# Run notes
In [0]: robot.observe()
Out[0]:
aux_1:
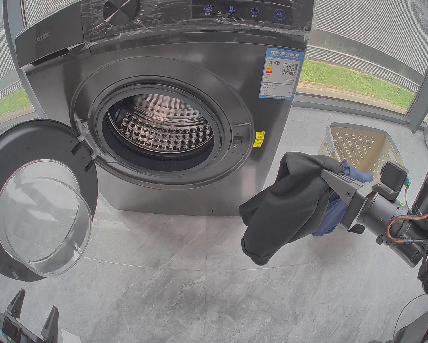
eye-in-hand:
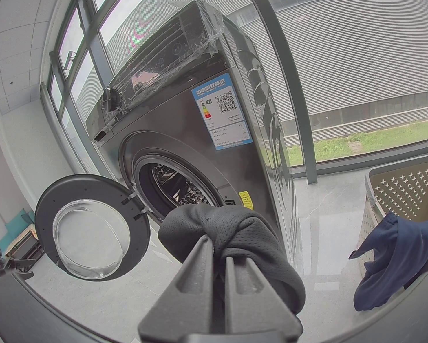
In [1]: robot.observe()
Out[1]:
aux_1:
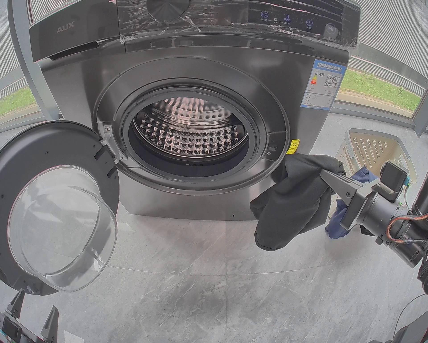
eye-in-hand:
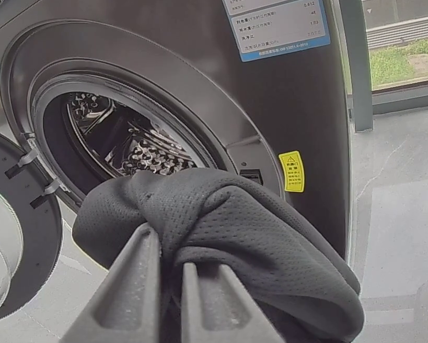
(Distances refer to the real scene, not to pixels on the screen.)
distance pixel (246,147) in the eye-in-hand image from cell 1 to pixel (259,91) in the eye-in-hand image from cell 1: 3 inches
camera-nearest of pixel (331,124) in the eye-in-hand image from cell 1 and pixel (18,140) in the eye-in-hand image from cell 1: pixel (331,124) in the eye-in-hand image from cell 1
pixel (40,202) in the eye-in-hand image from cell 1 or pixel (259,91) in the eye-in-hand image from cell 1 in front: pixel (259,91) in the eye-in-hand image from cell 1
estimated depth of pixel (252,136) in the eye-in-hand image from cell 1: 10 inches
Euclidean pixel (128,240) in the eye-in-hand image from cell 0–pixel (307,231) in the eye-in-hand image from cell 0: 31 inches
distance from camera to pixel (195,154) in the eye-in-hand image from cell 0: 12 inches
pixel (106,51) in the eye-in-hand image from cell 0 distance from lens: 42 inches
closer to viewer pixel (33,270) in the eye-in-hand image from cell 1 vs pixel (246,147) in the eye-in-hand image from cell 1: pixel (246,147) in the eye-in-hand image from cell 1
